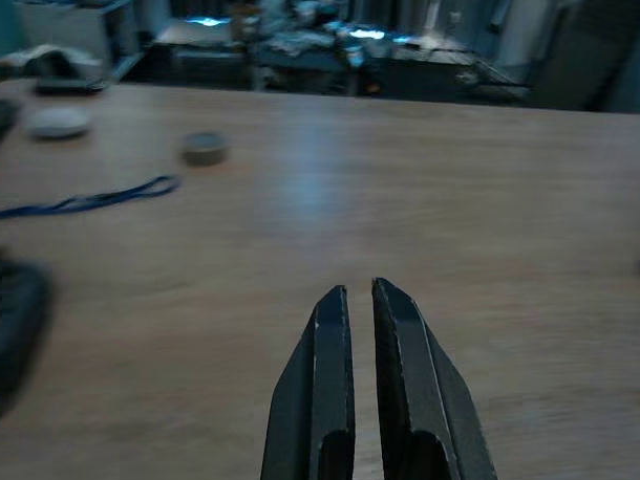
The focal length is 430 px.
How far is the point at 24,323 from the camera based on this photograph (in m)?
0.233

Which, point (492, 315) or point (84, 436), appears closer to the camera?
point (84, 436)

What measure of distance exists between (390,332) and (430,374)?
0.039 ft

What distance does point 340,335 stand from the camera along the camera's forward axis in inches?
3.40

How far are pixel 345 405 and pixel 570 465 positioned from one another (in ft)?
0.711

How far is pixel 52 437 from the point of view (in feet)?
0.697

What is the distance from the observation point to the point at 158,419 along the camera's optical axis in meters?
0.224

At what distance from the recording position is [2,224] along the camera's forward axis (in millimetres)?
346

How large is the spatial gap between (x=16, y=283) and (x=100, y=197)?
0.155 meters

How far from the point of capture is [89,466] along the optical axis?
0.203 metres

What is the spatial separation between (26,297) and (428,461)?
9.94 inches

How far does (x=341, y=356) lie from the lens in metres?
0.080

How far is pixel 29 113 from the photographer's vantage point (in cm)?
52.9

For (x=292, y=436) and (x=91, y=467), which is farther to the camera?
(x=91, y=467)

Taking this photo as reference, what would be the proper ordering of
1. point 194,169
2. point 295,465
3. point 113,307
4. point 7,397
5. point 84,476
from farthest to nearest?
point 194,169
point 113,307
point 7,397
point 84,476
point 295,465

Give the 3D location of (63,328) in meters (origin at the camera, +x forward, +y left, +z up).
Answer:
(0.267, 0.157, -0.054)

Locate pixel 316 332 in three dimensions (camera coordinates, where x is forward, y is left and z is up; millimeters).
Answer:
(89, 1, -19)
